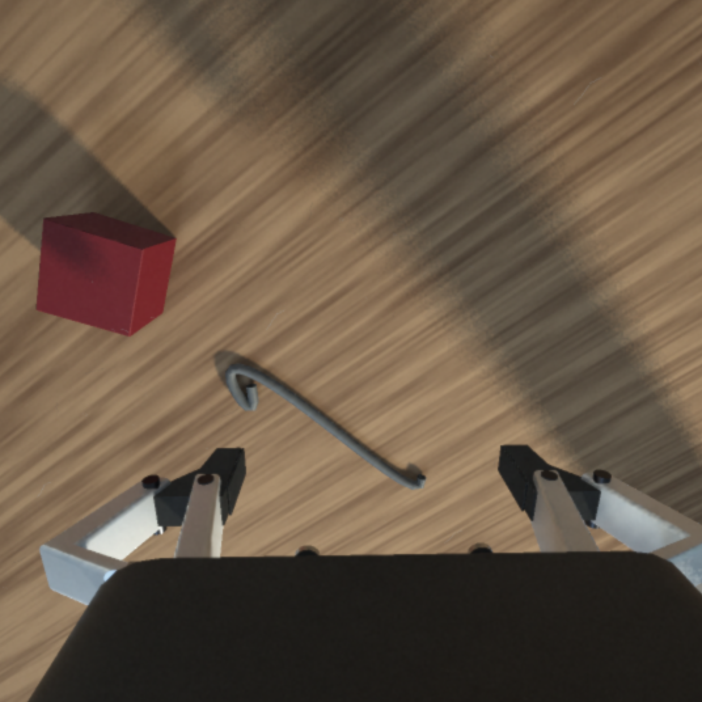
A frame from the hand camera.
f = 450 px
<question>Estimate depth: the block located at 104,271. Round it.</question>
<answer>approximately 16 centimeters</answer>
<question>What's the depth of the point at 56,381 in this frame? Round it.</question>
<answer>approximately 21 centimeters</answer>
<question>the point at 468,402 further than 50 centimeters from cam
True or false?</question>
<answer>false</answer>
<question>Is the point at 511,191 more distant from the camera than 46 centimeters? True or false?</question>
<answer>false</answer>
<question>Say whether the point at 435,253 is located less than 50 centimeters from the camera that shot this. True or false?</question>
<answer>true</answer>
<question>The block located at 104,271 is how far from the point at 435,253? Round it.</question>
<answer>approximately 13 centimeters</answer>
